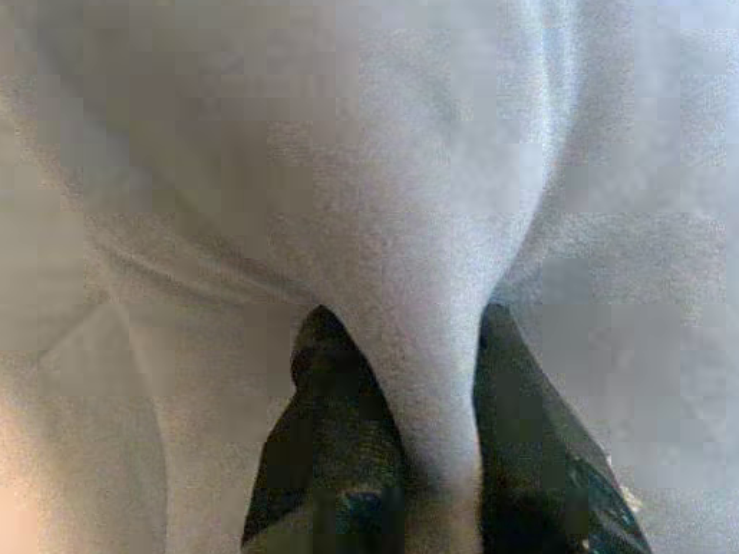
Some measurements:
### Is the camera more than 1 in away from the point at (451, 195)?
Yes.

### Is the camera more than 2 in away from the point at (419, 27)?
Yes.

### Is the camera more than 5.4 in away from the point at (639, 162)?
No.

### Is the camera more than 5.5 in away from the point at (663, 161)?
No.

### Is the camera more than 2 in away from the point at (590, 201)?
Yes.

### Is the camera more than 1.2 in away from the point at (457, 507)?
Yes.

